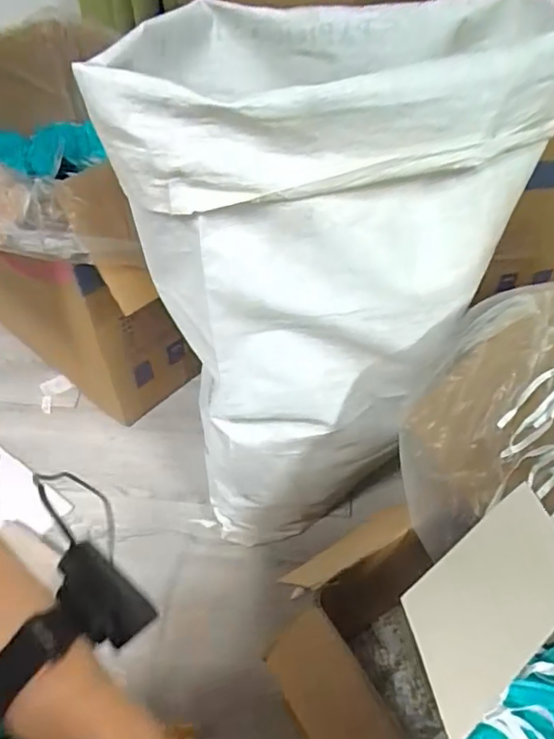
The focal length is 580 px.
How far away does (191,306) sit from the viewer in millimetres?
791

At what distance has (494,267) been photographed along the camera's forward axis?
1338 mm

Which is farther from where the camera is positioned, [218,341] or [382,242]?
[218,341]

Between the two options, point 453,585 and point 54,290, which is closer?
point 453,585

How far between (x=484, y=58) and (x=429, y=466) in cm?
44.3

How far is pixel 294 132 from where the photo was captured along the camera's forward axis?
0.597 metres

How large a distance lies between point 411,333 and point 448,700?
1.483ft

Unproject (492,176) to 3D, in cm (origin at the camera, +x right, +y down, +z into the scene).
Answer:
(25.1, -22.5, 68.6)

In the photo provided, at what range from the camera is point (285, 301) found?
0.706m

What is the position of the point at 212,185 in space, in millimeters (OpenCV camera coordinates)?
(-68, -195, 621)

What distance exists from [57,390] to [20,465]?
0.194m

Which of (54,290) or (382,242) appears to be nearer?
(382,242)

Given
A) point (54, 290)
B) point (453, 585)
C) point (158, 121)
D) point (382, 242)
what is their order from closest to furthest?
point (453, 585) < point (158, 121) < point (382, 242) < point (54, 290)

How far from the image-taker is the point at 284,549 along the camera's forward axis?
1.060m

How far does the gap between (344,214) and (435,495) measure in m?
0.342

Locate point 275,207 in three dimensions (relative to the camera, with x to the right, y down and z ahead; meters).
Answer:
(-0.002, -0.177, 0.638)

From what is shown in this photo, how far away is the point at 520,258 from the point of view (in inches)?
52.63

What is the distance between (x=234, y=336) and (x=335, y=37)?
0.377m

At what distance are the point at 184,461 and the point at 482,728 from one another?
0.788 m

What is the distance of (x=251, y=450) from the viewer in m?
0.914

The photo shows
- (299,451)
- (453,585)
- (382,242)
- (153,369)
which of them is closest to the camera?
(453,585)

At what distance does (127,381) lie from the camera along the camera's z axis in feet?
3.872

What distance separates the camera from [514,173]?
703mm
